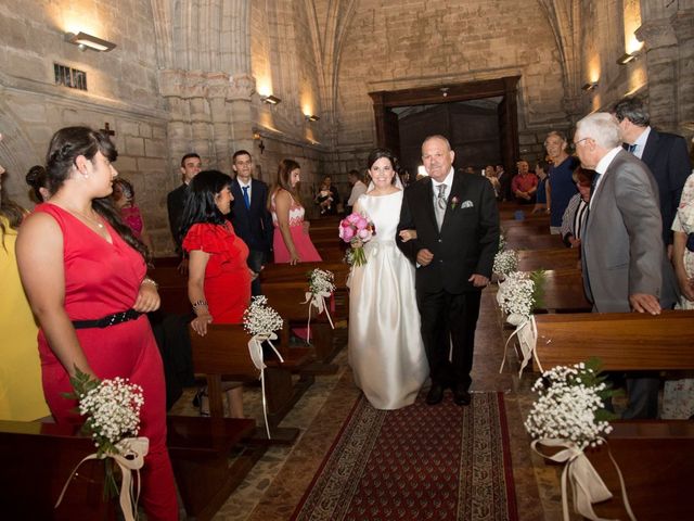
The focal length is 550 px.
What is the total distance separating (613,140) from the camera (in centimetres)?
290

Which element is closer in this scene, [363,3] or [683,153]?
[683,153]

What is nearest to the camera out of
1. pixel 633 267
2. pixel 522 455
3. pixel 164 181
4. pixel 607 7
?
pixel 633 267

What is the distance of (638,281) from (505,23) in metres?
16.8

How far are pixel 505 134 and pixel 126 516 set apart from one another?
16467 mm

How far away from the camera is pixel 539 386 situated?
186 centimetres

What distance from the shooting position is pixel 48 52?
7.08m

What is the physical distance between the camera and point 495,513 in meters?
2.79

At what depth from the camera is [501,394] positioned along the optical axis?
14.3 ft

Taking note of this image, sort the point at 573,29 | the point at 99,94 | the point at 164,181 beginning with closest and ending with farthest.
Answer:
the point at 99,94, the point at 164,181, the point at 573,29

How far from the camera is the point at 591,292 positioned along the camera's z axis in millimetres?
3092

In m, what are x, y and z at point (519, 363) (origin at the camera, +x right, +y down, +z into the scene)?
(1.50, 0.89, 4.79)

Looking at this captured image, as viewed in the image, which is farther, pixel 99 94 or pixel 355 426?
pixel 99 94

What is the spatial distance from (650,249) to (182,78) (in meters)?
9.17

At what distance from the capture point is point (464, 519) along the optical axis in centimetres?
276

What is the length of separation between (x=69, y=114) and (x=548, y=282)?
647 cm

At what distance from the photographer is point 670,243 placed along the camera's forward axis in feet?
12.6

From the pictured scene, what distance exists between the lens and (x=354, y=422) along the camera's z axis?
13.3 feet

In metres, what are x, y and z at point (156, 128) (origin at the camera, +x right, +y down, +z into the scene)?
(-3.27, -2.26, 9.47)

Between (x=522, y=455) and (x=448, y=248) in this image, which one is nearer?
(x=522, y=455)

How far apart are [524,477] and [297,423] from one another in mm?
1714

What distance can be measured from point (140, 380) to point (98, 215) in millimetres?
733

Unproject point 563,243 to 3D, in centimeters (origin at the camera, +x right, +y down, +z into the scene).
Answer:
(250, -19, 638)
